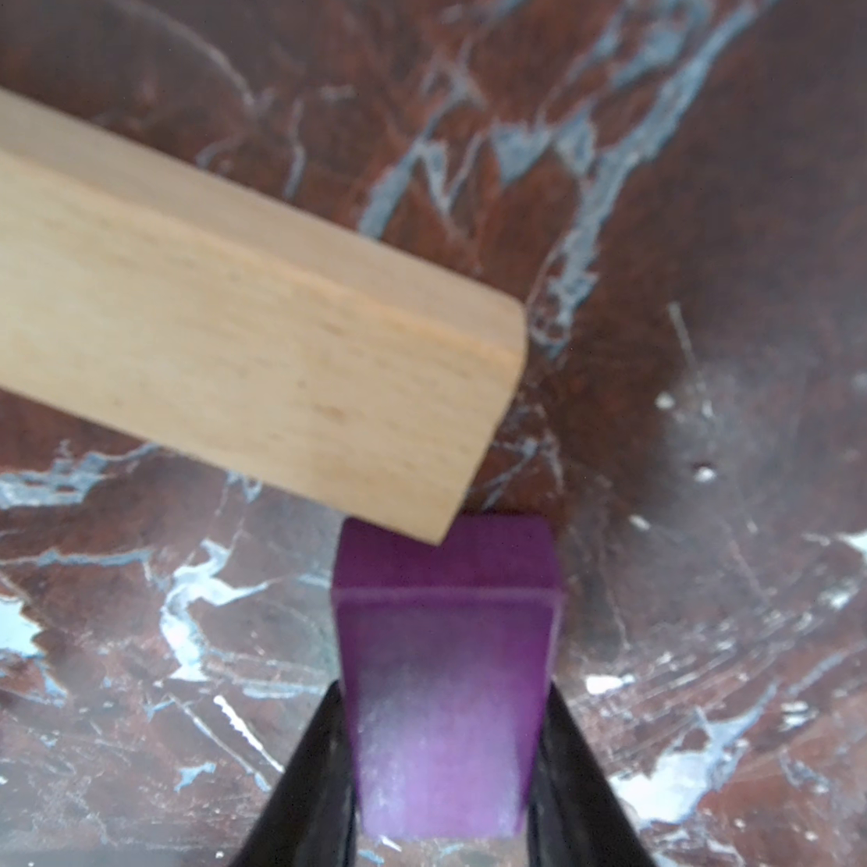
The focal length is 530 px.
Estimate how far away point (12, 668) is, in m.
0.116
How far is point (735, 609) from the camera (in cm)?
8.1
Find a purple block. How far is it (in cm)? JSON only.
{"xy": [448, 615], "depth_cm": 6.6}
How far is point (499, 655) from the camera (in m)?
0.069
